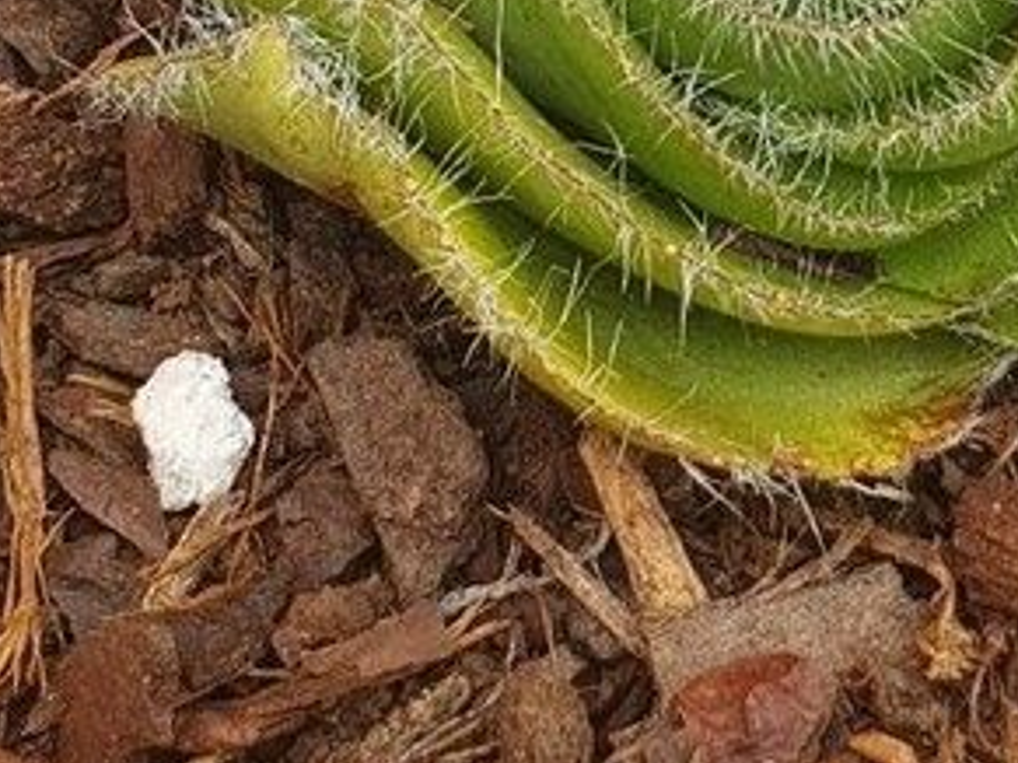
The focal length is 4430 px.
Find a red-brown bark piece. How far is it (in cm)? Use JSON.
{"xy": [404, 456], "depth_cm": 27.3}
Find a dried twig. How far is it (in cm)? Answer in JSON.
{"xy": [641, 530], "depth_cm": 27.2}
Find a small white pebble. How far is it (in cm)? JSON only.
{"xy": [190, 428], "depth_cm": 27.7}
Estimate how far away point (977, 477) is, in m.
0.273
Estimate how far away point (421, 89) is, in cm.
24.9
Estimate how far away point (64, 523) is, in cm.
27.6
